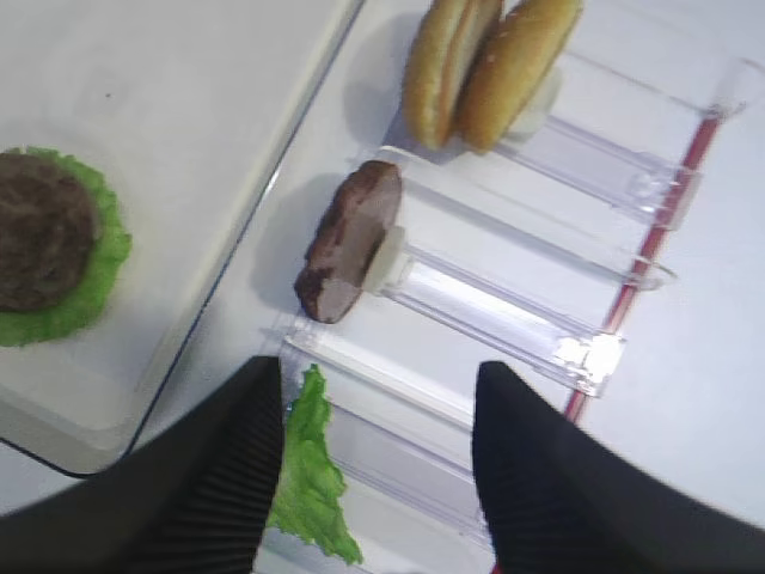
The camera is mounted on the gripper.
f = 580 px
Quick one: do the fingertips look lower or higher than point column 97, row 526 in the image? higher
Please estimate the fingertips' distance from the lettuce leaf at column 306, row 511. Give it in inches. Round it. 7
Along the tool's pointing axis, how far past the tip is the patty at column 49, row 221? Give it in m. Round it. 0.21
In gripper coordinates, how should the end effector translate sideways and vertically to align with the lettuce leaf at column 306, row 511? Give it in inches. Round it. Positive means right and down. (-1, 6)
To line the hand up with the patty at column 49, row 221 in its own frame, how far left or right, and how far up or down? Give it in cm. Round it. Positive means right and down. (-18, 3)
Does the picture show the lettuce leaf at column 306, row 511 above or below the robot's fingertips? below
